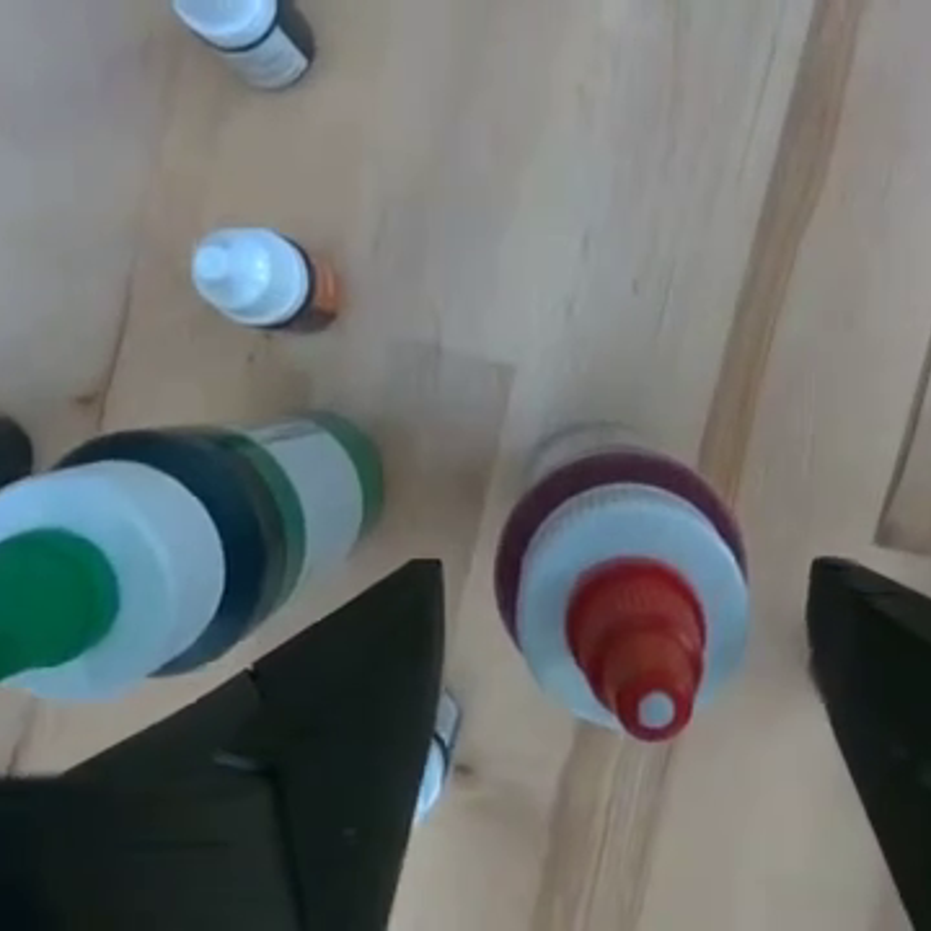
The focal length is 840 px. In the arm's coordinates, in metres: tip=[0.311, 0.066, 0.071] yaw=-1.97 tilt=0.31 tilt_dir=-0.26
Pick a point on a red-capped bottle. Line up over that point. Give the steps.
Red-capped bottle: at (616, 593)
Going straight down, the gripper lands at: (644, 605)
Error right in the picture ≈ -0.004 m
Error up in the picture ≈ 0.007 m
Picture right, in the arm's axes = (cos(yaw), sin(yaw)) = (cos(-1.97), sin(-1.97)) = (-0.389, -0.921)
Picture up, in the arm's axes = (-sin(yaw), cos(yaw)) = (0.921, -0.389)
Move = error right * picture right + error up * picture up = -0.004 * (-0.389, -0.921) + 0.007 * (0.921, -0.389) = (0.008, 0.001) m
New position = tip + move = (0.311, 0.066) + (0.008, 0.001) = (0.319, 0.067) m
Length of the move = sqrt(0.008^2 + 0.001^2) = 0.008 m
Lined up already (within 0.02 m)? 0.008 < 0.02, so yes
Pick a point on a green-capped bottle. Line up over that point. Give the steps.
Green-capped bottle: at (104, 570)
Going straight down, the gripper lands at: (644, 605)
Error right in the picture ≈ -0.060 m
Error up in the picture ≈ 0.008 m
Picture right, in the arm's axes = (cos(yaw), sin(yaw)) = (cos(-1.97), sin(-1.97)) = (-0.389, -0.921)
Picture up, in the arm's axes = (-sin(yaw), cos(yaw)) = (0.921, -0.389)
Move = error right * picture right + error up * picture up = -0.060 * (-0.389, -0.921) + 0.008 * (0.921, -0.389) = (0.031, 0.052) m
New position = tip + move = (0.311, 0.066) + (0.031, 0.052) = (0.342, 0.118) m
Length of the move = sqrt(0.031^2 + 0.052^2) = 0.061 m
Lined up already (within 0.02 m)? 0.061 >= 0.02, so no
